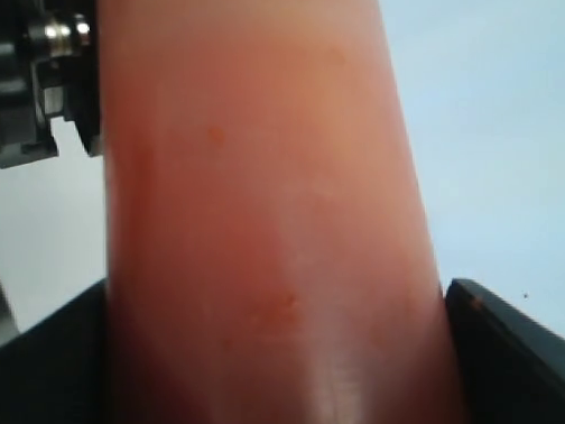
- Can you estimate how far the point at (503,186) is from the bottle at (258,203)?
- Roughly 0.410 m
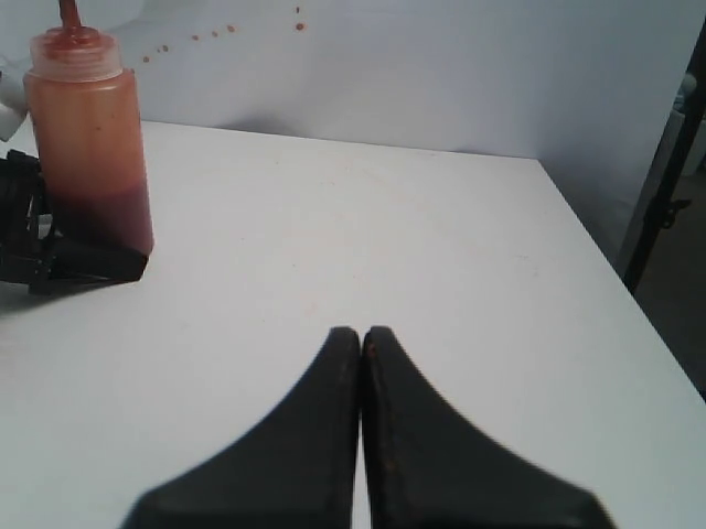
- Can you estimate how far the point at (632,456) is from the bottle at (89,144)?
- Roughly 0.407 m
